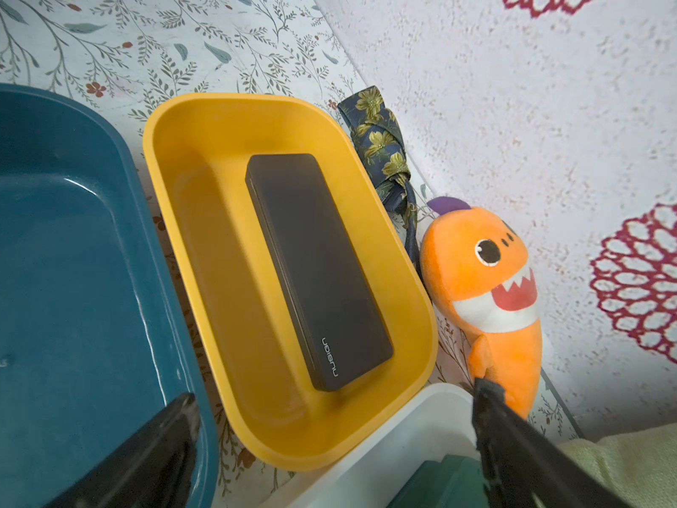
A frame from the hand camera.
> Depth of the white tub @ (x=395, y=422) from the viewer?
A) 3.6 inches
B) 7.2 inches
B
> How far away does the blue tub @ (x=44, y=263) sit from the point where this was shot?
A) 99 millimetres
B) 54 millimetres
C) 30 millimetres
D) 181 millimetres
D
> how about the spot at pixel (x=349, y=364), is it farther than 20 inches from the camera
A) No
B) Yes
A
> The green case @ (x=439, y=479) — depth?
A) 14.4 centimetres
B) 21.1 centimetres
B
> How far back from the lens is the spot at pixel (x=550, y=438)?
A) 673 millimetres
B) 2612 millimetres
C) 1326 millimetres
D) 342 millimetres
D
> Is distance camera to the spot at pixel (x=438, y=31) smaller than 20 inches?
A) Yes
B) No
A
